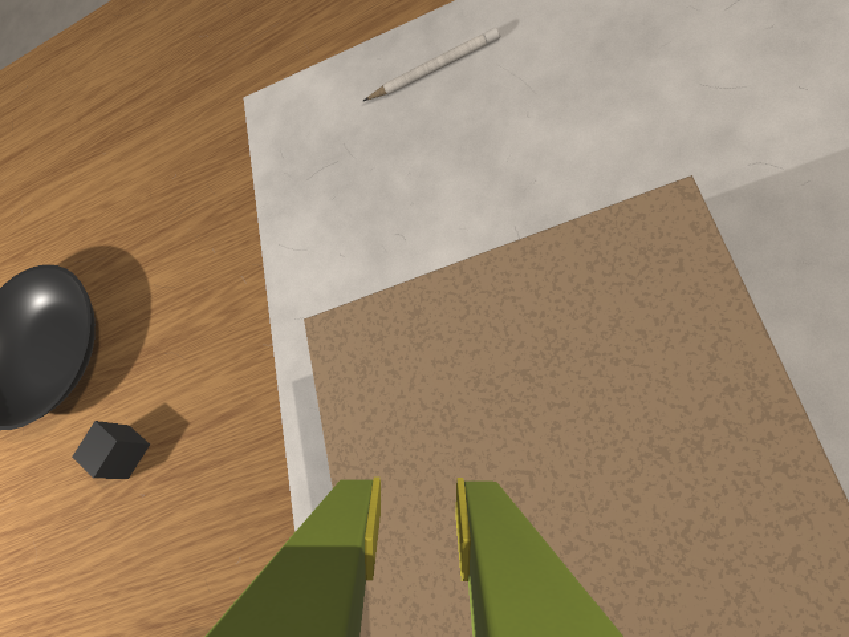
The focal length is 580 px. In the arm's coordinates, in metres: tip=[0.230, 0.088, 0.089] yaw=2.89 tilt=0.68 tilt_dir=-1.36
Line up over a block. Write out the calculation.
Block: at (110, 450)
Going straight down, the gripper lands at: (529, 494)
Error right in the image ~ -0.281 m
Error up in the image ~ 0.024 m
Image right, in the arm's axes = (cos(yaw), sin(yaw)) = (cos(2.89), sin(2.89)) = (-0.969, 0.249)
Image up, in the arm's axes = (-sin(yaw), cos(yaw)) = (-0.249, -0.969)
Move = error right * image right + error up * image up = -0.281 * (-0.969, 0.249) + 0.024 * (-0.249, -0.969) = (0.266, -0.093) m
New position = tip + move = (0.230, 0.088) + (0.266, -0.093) = (0.496, -0.005) m
Distance to move = sqrt(0.266**2 + (-0.093)**2) = 0.282 m
Lined up before moving (within 0.02 m)? 0.282 >= 0.02, so no
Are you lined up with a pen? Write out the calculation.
Pen: at (437, 63)
Going straight down, the gripper lands at: (529, 494)
Error right in the image ~ -0.066 m
Error up in the image ~ 0.288 m
Image right, in the arm's axes = (cos(yaw), sin(yaw)) = (cos(2.89), sin(2.89)) = (-0.969, 0.249)
Image up, in the arm's axes = (-sin(yaw), cos(yaw)) = (-0.249, -0.969)
Move = error right * image right + error up * image up = -0.066 * (-0.969, 0.249) + 0.288 * (-0.249, -0.969) = (-0.008, -0.296) m
New position = tip + move = (0.230, 0.088) + (-0.008, -0.296) = (0.222, -0.208) m
Distance to move = sqrt((-0.008)**2 + (-0.296)**2) = 0.296 m
Lined up (within 0.02 m)? 0.296 >= 0.02, so no
